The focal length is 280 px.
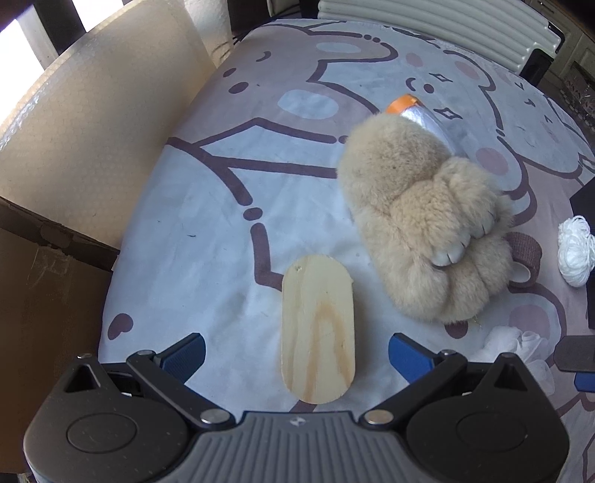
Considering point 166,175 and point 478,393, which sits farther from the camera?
point 166,175

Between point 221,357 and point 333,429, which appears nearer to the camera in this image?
point 333,429

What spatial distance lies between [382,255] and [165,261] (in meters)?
0.164

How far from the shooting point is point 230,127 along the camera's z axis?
0.826 ft

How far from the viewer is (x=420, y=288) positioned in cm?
15.2

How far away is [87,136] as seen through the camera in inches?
7.28

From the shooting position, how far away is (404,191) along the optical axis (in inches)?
5.88

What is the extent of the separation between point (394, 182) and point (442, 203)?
1.23 inches

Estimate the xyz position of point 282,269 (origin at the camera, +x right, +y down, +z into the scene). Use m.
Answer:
(-0.010, -0.002, 0.199)

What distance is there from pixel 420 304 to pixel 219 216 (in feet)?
0.535

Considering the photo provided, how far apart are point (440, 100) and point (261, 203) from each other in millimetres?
264

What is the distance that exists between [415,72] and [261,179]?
0.279 m

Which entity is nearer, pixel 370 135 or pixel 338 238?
pixel 370 135

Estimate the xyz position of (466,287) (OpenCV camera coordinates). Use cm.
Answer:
(10.5, 1.0, 15.0)

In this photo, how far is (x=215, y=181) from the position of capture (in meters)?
0.229

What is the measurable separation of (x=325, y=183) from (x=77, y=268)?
235mm

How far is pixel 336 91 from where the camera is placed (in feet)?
0.857

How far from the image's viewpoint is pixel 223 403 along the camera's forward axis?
16.8 cm

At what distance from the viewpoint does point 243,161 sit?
0.234 meters

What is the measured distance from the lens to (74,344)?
18.6 cm

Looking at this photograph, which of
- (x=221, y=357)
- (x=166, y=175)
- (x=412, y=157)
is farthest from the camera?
(x=166, y=175)

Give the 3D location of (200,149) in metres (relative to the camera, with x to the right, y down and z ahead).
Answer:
(-0.096, -0.122, 0.245)

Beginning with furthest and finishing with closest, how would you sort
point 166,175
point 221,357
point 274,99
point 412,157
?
point 274,99
point 166,175
point 221,357
point 412,157
